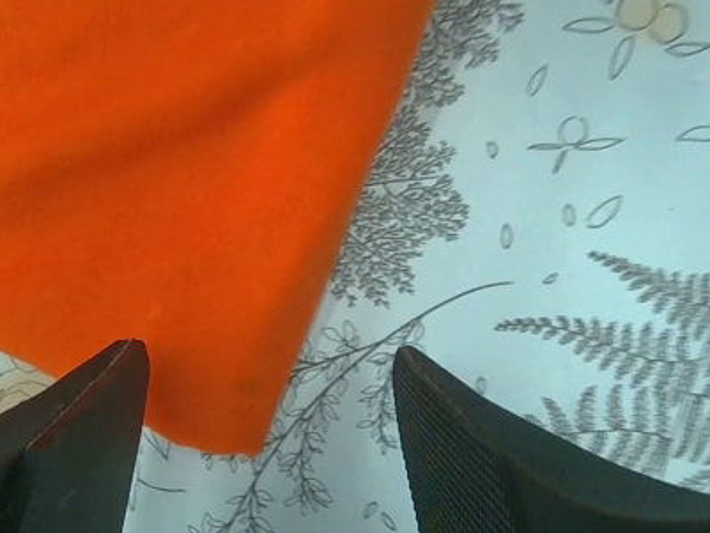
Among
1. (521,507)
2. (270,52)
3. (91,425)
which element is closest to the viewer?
(521,507)

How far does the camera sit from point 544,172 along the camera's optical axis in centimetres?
17.5

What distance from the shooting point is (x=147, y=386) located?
167mm

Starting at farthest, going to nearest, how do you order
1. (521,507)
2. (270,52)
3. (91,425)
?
(270,52) > (91,425) > (521,507)

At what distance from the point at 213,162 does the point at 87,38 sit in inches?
1.67

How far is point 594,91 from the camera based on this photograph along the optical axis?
17.4 centimetres

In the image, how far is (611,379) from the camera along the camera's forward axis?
0.176 meters

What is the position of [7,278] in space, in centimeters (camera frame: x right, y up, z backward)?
(-8.7, -0.3, -16.5)

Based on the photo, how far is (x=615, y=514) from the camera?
6.2 cm

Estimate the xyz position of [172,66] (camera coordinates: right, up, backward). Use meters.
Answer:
(-0.043, 0.047, -0.158)

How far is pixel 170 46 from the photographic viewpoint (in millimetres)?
159

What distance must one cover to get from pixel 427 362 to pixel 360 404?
49 millimetres

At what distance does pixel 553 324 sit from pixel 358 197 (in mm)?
57

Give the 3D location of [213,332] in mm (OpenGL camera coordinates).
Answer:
(-34, -16, -166)

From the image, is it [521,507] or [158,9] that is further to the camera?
[158,9]

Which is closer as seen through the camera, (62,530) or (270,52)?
(62,530)

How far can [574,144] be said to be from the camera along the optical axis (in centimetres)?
17.4

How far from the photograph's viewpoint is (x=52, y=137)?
158mm

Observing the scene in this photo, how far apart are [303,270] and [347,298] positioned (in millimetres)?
16

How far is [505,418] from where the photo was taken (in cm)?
10.3

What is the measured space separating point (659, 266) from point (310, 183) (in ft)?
0.282

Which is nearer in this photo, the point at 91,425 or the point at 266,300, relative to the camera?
the point at 91,425

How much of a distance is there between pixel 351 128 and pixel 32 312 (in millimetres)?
91
